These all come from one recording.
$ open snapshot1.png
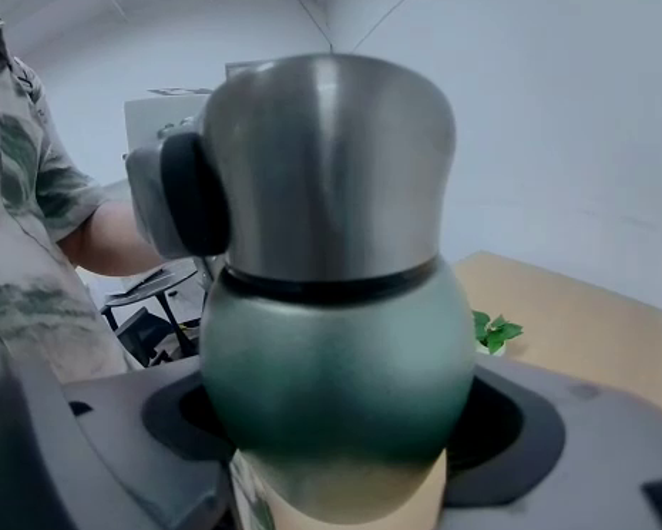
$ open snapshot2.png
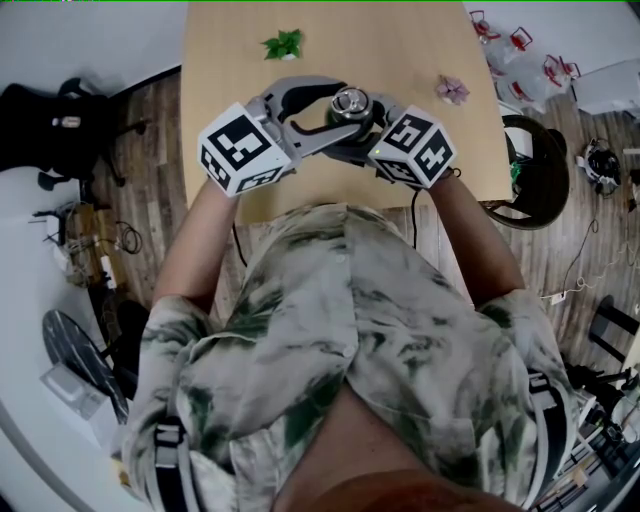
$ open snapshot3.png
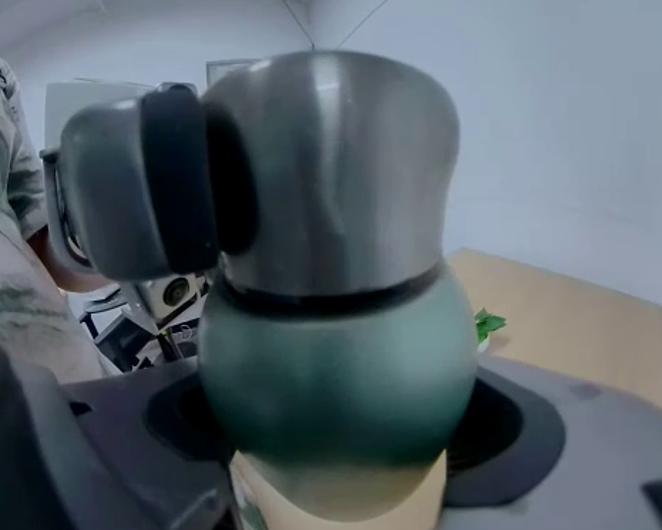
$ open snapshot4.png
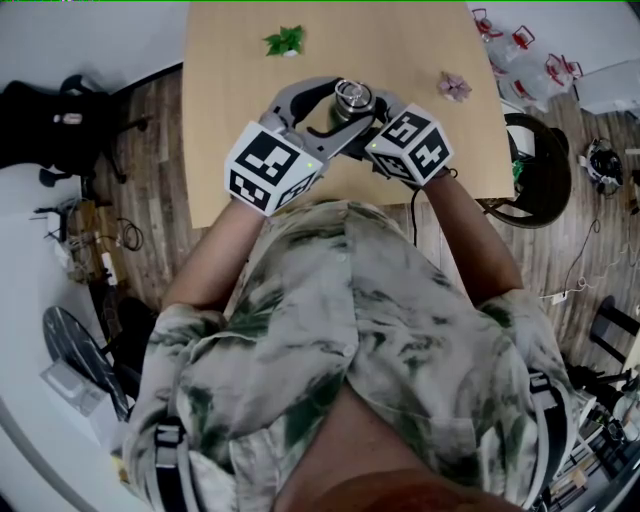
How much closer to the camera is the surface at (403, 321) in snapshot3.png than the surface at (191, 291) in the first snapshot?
183.2 centimetres
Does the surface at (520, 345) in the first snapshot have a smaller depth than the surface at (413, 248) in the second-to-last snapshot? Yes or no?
No
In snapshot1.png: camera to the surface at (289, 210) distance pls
About 8.1 centimetres
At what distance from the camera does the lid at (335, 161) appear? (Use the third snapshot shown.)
About 7.4 centimetres
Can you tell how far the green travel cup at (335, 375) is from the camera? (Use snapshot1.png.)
About 8.1 centimetres
